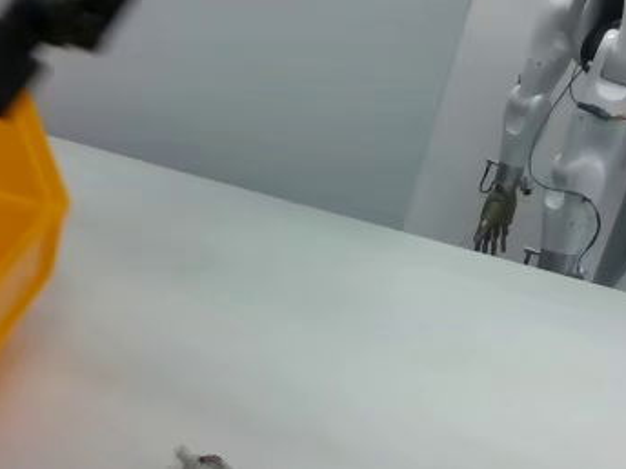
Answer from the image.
Tell me how much more distant the surface at (510, 211) is than the surface at (115, 446). Roughly is fine. Answer: 2127 mm.
How far is the surface at (323, 79) from me, looking through this camera? Roughly is fine. Answer: 897 mm.
quick q: the surface at (392, 66) under 400 mm from the cam? (yes/no) Answer: No.
